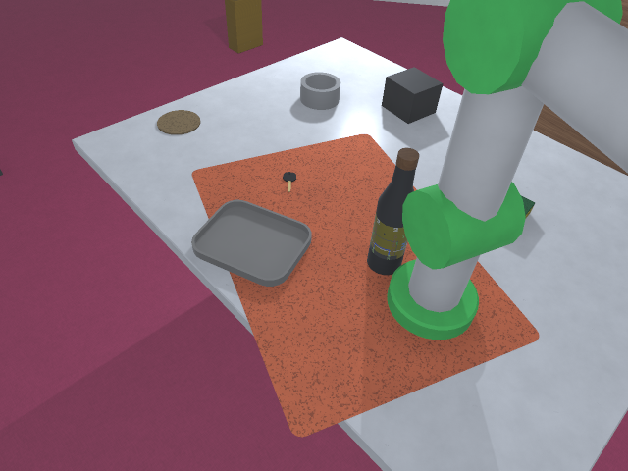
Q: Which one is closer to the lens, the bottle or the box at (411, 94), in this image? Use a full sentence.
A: Measured from the camera, the closer of the bottle and the box at (411, 94) is the bottle.
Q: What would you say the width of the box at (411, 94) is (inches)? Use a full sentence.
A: The width across the box at (411, 94) works out to 5.6 in.
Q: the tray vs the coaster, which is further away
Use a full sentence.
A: Between the tray and the coaster, the one lying at greater depth is the coaster.
